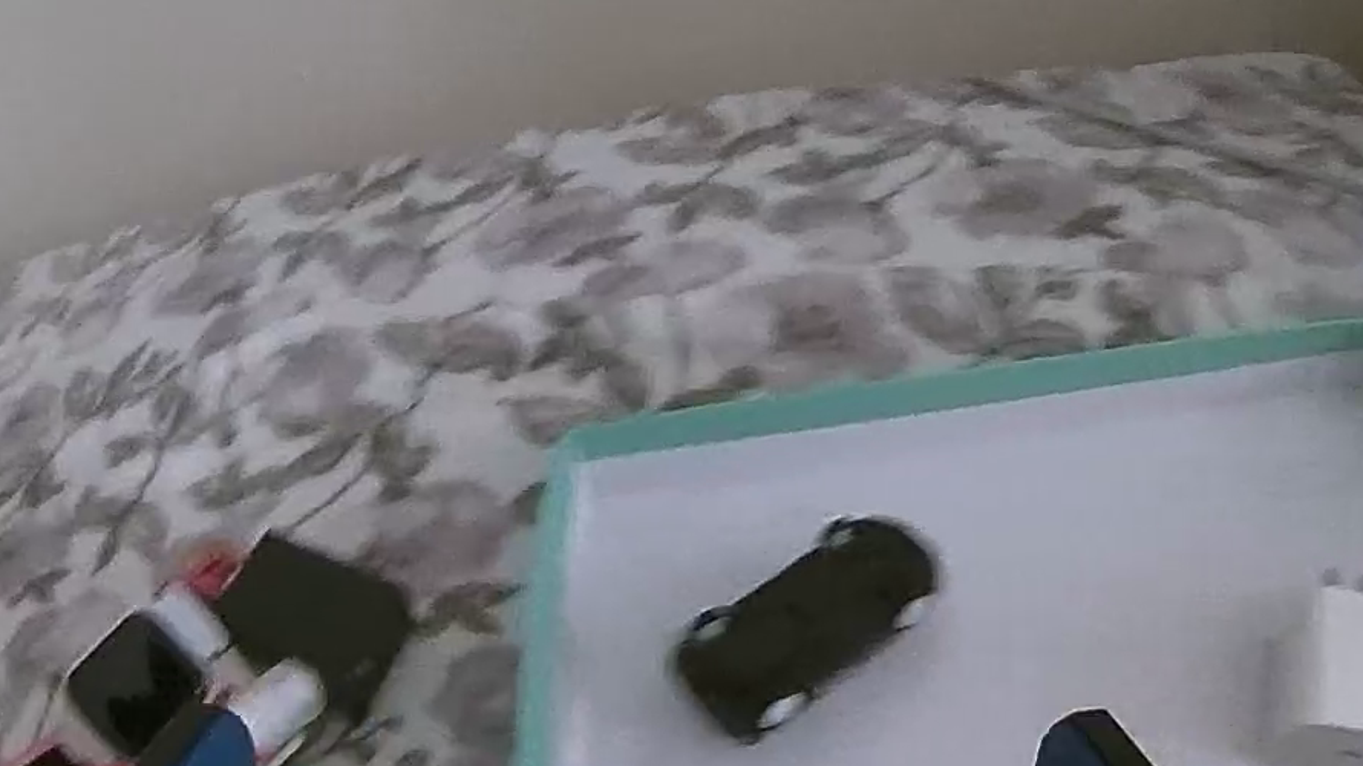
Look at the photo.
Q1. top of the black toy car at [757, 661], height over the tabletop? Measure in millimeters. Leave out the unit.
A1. 28

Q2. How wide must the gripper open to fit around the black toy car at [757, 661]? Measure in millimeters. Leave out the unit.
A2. 31

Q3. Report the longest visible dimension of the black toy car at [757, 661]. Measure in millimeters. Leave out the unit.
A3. 72

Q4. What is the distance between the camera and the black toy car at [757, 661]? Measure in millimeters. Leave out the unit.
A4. 227

